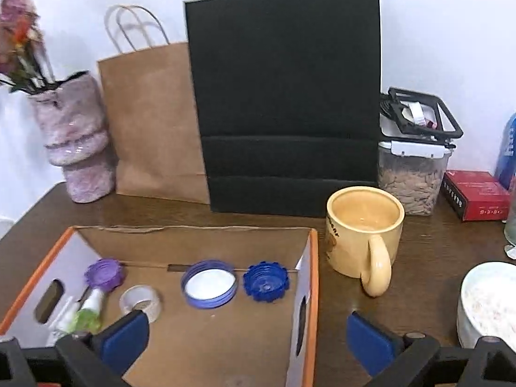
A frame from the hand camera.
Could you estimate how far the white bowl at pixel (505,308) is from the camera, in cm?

28.1 cm.

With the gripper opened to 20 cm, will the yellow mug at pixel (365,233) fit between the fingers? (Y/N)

Y.

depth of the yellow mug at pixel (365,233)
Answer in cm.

36.2 cm.

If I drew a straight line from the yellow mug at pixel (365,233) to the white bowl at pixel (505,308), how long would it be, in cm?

17.8 cm.

